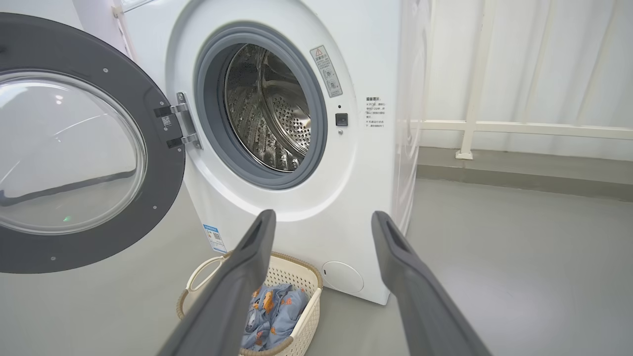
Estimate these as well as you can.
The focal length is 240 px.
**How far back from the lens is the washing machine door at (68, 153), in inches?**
16.8 inches

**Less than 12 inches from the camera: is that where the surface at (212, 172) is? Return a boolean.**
False

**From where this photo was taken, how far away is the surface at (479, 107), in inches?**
41.3 inches

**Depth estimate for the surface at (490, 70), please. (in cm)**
97.9 centimetres

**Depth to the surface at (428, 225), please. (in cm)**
84.3 centimetres

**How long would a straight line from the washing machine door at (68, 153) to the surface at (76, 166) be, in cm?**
2.7 centimetres

